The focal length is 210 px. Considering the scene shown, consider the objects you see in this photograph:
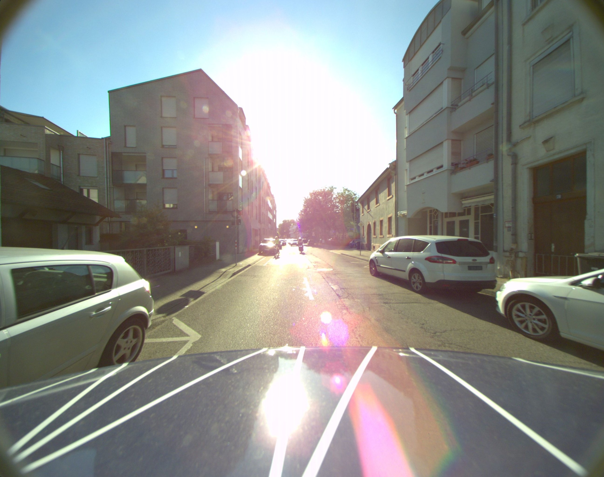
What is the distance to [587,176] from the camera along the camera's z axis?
522 centimetres

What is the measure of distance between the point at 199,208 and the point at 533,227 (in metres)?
22.0

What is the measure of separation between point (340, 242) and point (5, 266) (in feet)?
144

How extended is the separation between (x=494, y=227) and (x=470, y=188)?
199cm

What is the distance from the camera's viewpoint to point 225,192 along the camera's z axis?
2241cm

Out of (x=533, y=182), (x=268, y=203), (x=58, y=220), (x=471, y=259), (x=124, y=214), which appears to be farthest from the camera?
(x=268, y=203)

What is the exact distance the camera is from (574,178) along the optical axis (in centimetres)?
691

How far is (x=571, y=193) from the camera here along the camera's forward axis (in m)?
5.68

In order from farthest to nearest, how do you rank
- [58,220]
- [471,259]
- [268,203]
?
[268,203] → [58,220] → [471,259]

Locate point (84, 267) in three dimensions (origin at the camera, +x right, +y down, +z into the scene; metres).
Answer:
(-2.64, 0.33, 2.56)

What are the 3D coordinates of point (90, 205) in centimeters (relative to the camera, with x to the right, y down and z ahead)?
(-1355, -229, 1353)

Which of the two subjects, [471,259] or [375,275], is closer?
[471,259]

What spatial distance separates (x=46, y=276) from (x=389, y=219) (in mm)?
17650

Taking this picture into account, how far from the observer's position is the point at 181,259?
9.72 metres

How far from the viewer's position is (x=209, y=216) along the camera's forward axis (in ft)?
66.6

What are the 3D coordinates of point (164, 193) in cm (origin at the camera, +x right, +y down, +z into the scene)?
(-1320, -451, 2016)

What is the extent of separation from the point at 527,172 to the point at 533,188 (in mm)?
505

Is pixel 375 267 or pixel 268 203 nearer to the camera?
pixel 375 267

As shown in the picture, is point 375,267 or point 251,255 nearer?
point 375,267

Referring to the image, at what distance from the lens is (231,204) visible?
67.5 feet

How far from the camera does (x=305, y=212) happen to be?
6763 cm

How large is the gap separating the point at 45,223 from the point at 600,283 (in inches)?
737

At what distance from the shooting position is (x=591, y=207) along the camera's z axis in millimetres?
5160
